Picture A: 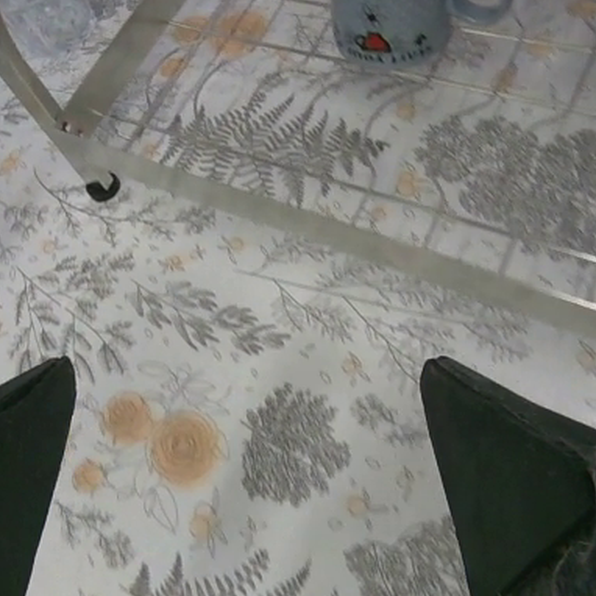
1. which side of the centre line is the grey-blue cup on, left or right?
Right.
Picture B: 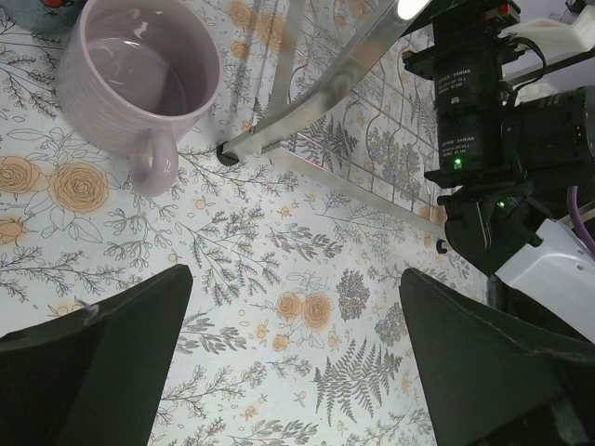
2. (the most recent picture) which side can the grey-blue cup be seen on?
Left.
